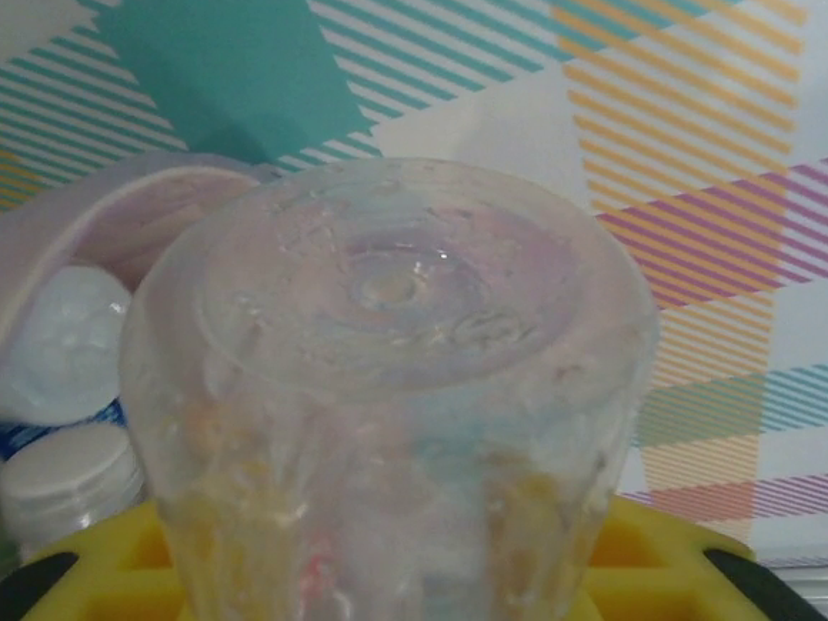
left/right distance from the fingertips to the white cap located at (x=79, y=477)
a: left by 9.6 cm
b: right by 9.6 cm
a
In the direction the gripper is pointing, how far off is the white cap located at (x=79, y=477)?
a: 6.2 cm
b: 2.1 cm
c: 4.3 cm
d: 3.0 cm
a
